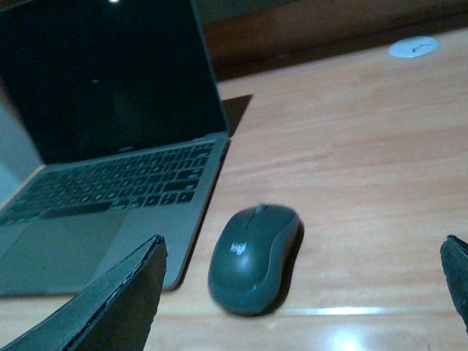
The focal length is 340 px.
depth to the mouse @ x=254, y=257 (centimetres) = 23
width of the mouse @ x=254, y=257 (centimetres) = 5
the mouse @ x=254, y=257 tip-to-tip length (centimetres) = 8
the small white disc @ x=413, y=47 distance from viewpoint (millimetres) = 475
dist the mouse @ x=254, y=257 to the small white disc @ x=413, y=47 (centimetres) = 40
